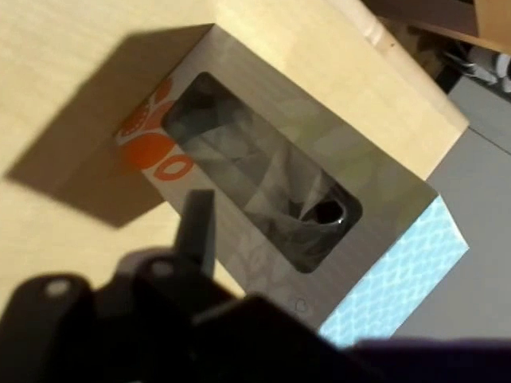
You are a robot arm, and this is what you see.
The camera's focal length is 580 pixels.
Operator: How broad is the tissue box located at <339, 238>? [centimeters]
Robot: 11.8 cm
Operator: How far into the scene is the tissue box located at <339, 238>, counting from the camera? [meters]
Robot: 0.340 m
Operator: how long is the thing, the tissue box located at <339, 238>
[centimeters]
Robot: 24.8 cm
